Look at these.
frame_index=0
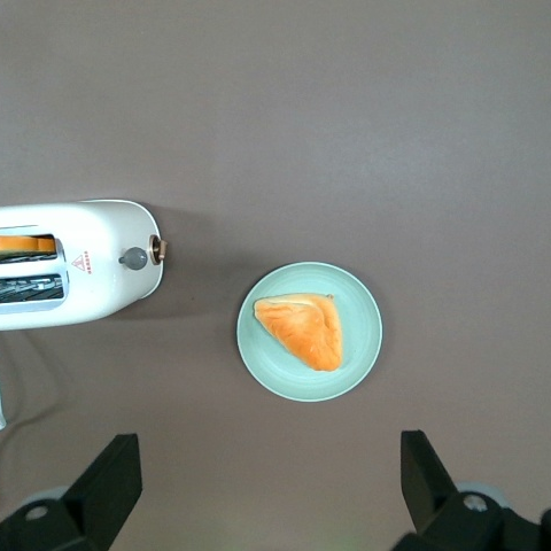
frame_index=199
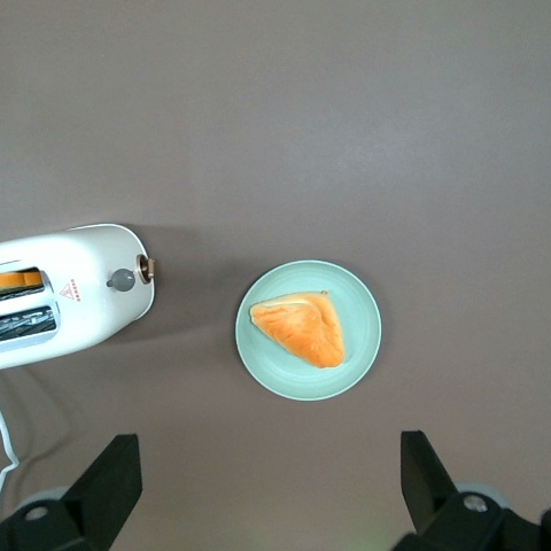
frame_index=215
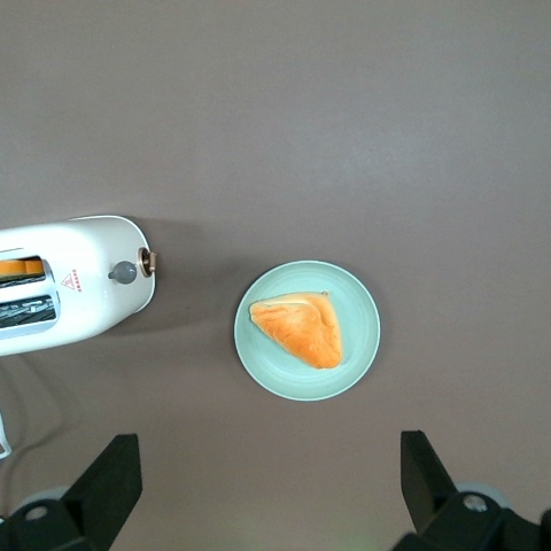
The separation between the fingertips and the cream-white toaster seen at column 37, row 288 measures 40 centimeters.
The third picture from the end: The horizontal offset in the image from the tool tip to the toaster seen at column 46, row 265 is 26 centimeters left.
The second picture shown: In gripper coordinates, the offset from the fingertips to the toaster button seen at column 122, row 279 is 18 centimeters left, 1 centimeter up and 31 centimeters forward.
